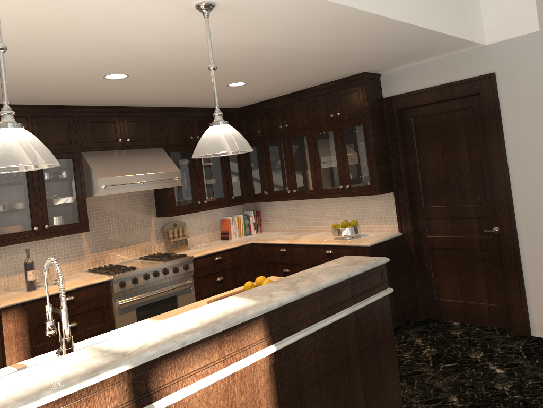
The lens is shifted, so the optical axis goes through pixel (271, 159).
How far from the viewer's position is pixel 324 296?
243cm

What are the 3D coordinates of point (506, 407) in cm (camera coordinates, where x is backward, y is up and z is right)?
(-302, -160, 152)

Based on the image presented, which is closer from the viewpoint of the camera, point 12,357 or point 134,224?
point 12,357

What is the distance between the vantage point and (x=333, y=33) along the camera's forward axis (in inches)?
127

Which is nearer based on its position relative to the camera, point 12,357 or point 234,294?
point 234,294

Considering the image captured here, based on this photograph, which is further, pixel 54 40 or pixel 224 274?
pixel 224 274

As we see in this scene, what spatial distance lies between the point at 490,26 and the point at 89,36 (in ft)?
11.1

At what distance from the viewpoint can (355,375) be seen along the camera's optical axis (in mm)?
2535

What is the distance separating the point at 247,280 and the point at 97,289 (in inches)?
72.6

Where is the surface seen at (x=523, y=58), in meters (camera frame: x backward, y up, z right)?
(-4.00, 0.86, 2.15)

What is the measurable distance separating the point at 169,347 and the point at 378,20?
2.35 metres

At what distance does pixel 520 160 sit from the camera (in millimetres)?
4066

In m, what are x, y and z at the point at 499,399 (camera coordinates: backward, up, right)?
(-3.13, -1.60, 1.52)

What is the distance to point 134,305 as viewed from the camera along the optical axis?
14.9 feet

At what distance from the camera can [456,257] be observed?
462 cm

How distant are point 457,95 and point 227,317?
334 cm

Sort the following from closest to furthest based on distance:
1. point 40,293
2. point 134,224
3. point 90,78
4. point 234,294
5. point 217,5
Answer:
point 217,5
point 234,294
point 90,78
point 40,293
point 134,224

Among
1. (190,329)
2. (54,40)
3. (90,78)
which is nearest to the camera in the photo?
(190,329)

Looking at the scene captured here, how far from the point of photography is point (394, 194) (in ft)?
16.2

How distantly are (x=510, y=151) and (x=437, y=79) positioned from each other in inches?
37.8

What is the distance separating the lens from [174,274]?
483cm

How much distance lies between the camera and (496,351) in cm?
387

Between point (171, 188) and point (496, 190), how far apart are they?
11.0ft
